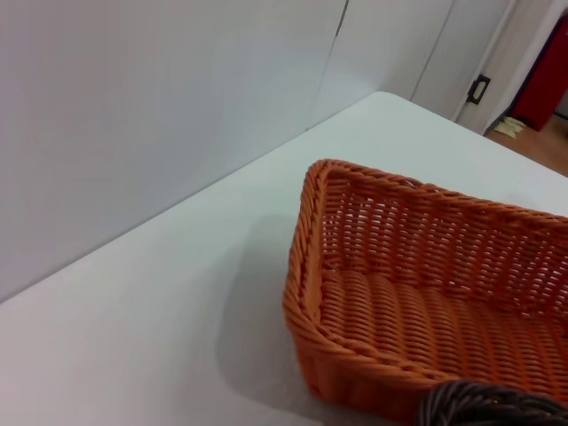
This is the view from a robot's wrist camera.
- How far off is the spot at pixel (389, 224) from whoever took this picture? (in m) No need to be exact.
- 0.45 meters
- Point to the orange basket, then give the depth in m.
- (399, 294), 0.45 meters
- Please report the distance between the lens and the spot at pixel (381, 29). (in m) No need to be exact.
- 0.67 meters
